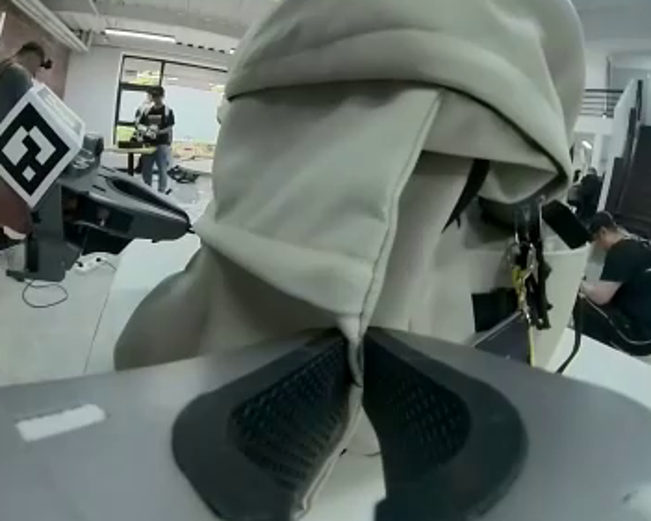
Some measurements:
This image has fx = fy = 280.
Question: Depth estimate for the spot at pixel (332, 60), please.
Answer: About 4.3 inches

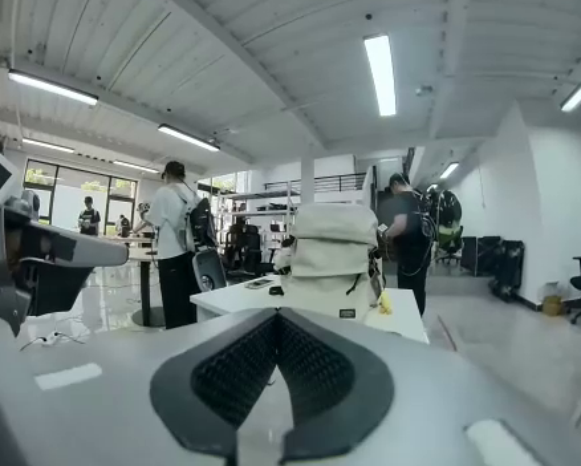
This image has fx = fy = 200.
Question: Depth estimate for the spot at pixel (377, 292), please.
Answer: About 26.7 inches

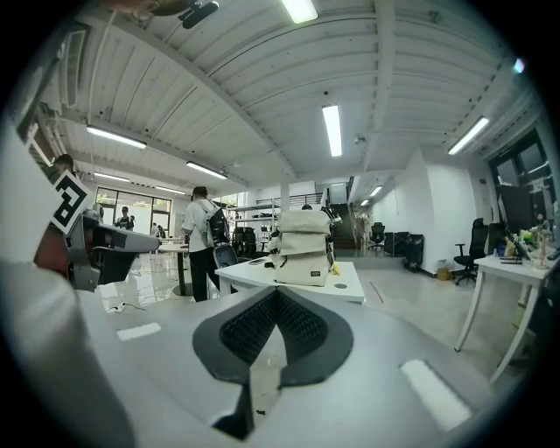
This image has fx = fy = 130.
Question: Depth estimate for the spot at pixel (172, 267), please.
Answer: About 110.9 inches

